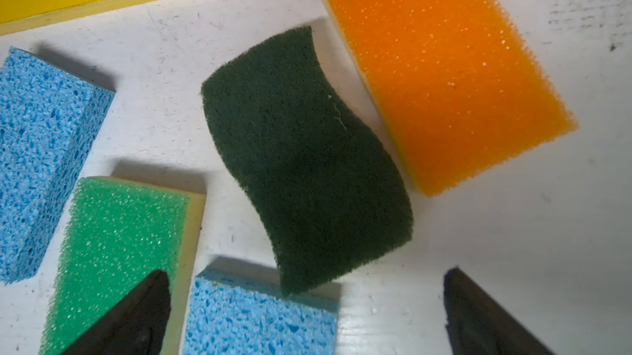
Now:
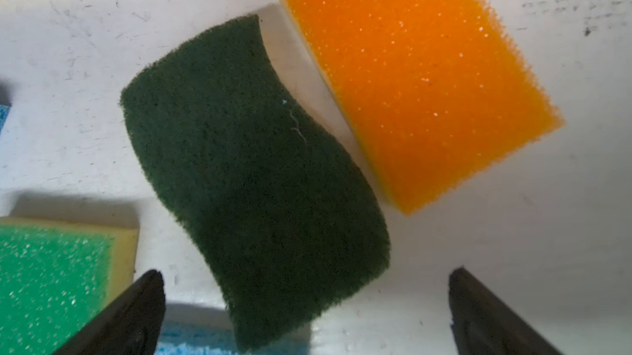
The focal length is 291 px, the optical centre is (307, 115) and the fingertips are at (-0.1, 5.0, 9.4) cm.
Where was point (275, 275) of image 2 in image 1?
[315, 235]
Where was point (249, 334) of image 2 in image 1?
[292, 280]
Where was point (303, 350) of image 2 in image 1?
[334, 306]
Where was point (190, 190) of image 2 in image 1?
[252, 162]
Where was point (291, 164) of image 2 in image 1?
[333, 147]
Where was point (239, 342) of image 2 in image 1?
[283, 287]
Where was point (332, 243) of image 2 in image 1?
[364, 213]
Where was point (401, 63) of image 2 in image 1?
[430, 69]
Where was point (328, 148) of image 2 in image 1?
[363, 137]
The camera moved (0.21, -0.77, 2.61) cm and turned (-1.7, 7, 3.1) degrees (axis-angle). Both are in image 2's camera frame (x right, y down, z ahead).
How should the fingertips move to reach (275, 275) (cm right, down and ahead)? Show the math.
In image 1: (315, 235)
Lens distortion: small
Corrected for the turn = (315, 235) rotated by (1.7, -7, -3.1) degrees = (286, 226)
Shift in y = 226 − 275 = -49 px
Pixels from centre = 226 − 115 = 111 px
Depth = (focal length × move down − pixels from centre × move ahead) ÷ shift = (291 × (-0.77) − 111 × 2.61) ÷ (-49) = (-224.07 − 289.71) ÷ (-49) = -513.78 ÷ (-49) = 10.5 cm
Right of the camera ≈ -1.2 cm
Down from the camera ≈ 5.4 cm
From the fingertips = (right, down, depth) − fingertips = (-1.2, 5.4, 10.5) − (-0.1, 5.0, 9.4) = (-1.1, 0.4, 1.1) cm
If I closed now, would that point be between the fingertips? maybe
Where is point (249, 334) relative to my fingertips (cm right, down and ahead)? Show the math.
In image 1: (292, 280)
Lens distortion: small
Corrected for the turn = (292, 280) rotated by (1.7, -7, -3.1) degrees = (265, 272)
Shift in y = 272 − 334 = -62 px
Pixels from centre = 272 − 115 = 157 px
Depth = (focal length × move down − pixels from centre × move ahead) ÷ shift = (291 × (-0.77) − 157 × 2.61) ÷ (-62) = (-224.07 − 409.77) ÷ (-62) = -633.84 ÷ (-62) = 10.2 cm
Right of the camera ≈ -2.1 cm
Down from the camera ≈ 7.2 cm
From the fingertips = (right, down, depth) − fingertips = (-2.1, 7.2, 10.2) − (-0.1, 5.0, 9.4) = (-2.0, 2.2, 0.8) cm
If I closed now, would that point be between the fingertips? no
